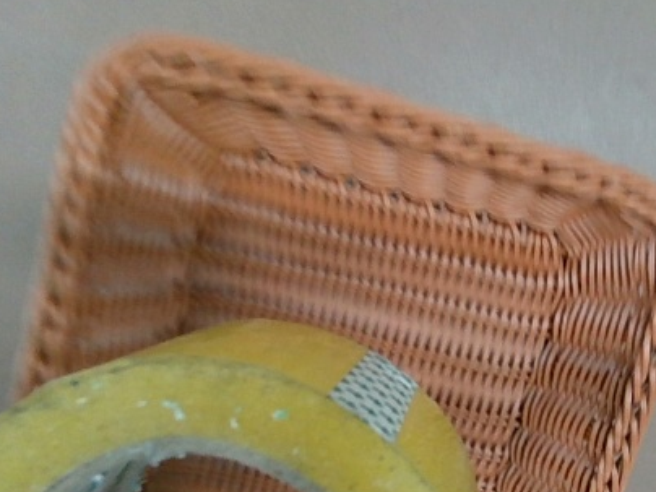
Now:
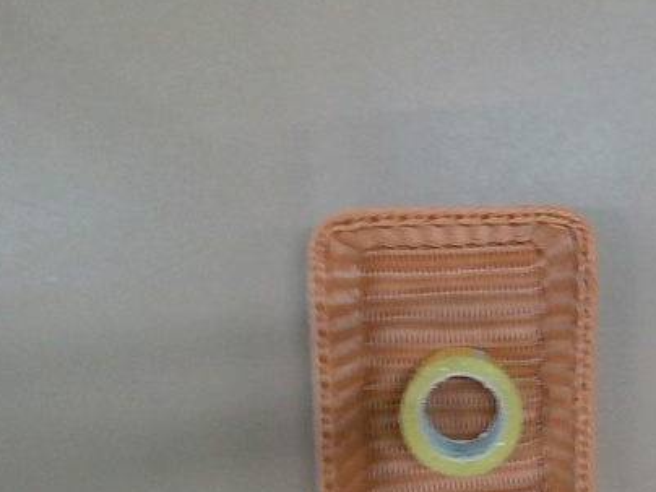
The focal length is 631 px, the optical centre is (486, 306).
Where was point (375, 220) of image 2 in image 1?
[250, 80]
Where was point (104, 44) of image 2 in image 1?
out of view
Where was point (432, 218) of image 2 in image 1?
[379, 118]
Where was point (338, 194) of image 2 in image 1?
[204, 20]
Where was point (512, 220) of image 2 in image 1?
[546, 176]
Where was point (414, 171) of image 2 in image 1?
[374, 26]
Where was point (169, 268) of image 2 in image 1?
out of view
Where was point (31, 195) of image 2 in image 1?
out of view
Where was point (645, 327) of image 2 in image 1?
out of view
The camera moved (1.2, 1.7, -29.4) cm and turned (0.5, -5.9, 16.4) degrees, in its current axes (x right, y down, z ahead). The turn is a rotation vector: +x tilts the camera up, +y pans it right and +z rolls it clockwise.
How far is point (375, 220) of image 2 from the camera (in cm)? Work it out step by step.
Same point in image 1: (250, 80)
Lens distortion: small
With the camera's turn undone = (250, 80) rotated by (-0.5, 5.9, -16.4) degrees = (271, 158)
Shift in x = 271 − 375 = -104 px
Pixels from centre = 271 − 486 = -215 px
Depth = (focal length × move right − pixels from centre × move ahead) / shift = (631 × 1.2 − (-215) × (-29.4)) / (-104) = (757.2 − 6321) / (-104) = -5563.8 / (-104) = 53.5 cm
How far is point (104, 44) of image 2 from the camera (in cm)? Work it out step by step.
Same point in image 1: out of view, so can't triangulate
Depth by eye ≈ 55.1 cm
